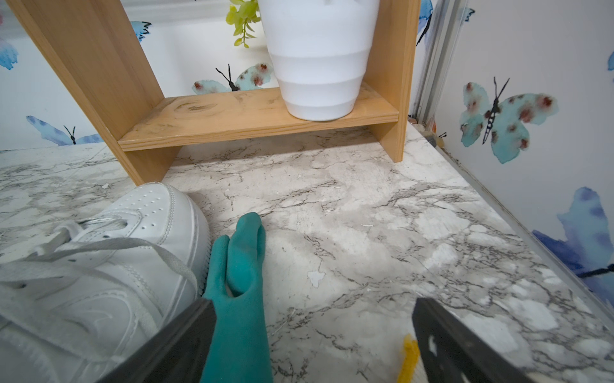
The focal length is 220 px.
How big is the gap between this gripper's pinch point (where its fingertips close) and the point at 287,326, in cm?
9.3

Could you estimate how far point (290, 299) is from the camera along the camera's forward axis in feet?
0.611

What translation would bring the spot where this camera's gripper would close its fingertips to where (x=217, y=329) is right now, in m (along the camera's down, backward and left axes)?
(0.031, -0.039, 0.058)

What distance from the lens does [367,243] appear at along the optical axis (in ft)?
0.742

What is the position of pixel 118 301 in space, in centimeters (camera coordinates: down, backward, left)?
(5.7, -11.8, 10.5)

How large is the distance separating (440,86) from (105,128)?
53.1 centimetres

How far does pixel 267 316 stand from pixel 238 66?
385 millimetres

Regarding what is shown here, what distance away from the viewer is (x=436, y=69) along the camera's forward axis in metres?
0.408

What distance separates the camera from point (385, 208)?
263 millimetres

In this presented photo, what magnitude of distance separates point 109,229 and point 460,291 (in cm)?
28.1

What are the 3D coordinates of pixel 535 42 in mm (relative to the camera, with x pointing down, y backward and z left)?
(-169, -262, -278)

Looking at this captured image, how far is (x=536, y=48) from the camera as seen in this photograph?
0.261 m

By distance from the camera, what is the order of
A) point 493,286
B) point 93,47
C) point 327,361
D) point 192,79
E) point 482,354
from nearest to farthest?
point 482,354
point 327,361
point 493,286
point 93,47
point 192,79

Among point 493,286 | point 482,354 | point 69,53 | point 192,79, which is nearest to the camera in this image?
point 482,354

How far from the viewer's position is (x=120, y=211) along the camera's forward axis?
173 mm

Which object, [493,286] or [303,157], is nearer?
[493,286]

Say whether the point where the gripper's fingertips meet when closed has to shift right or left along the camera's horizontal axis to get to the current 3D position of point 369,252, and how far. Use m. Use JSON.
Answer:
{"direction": "right", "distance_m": 0.062}

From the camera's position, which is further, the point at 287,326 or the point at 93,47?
the point at 93,47

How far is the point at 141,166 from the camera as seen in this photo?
0.284m

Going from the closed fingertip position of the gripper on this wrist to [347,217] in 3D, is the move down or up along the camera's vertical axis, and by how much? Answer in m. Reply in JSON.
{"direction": "up", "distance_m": 0.020}

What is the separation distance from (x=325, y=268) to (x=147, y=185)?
19.9cm

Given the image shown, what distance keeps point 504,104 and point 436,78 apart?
0.146 m

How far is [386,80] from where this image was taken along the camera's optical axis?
0.289m

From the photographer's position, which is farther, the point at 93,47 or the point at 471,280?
the point at 93,47

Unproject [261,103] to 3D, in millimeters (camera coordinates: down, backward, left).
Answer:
(-120, -318, 70)

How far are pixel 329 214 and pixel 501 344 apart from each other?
0.568ft

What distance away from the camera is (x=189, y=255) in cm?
17.6
